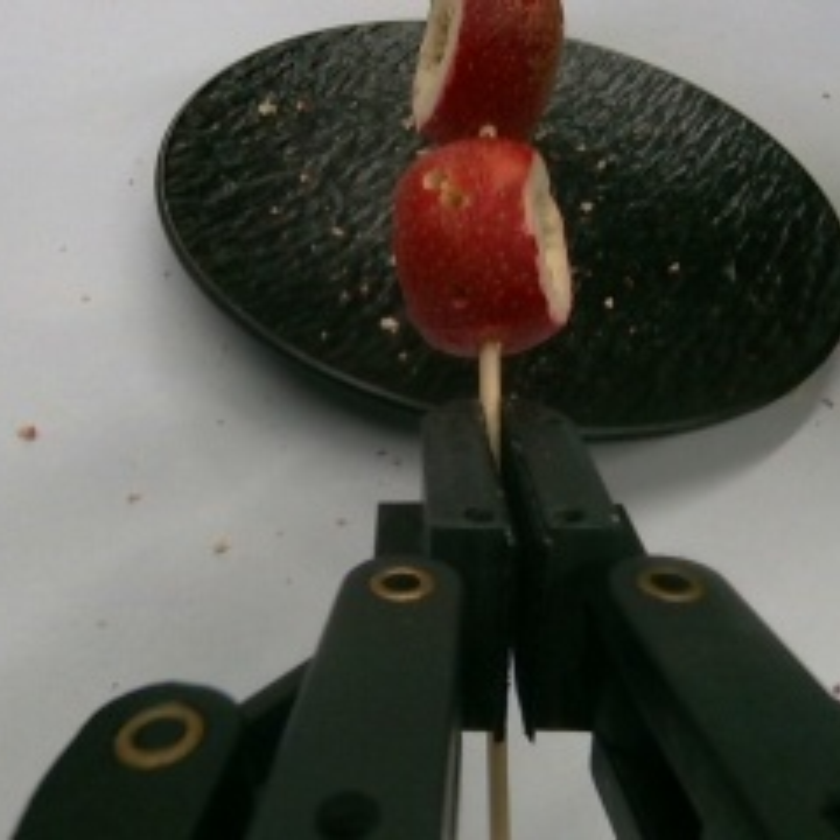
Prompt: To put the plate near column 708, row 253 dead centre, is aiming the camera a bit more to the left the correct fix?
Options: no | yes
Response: no

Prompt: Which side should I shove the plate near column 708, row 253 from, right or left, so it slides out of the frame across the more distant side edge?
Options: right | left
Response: right

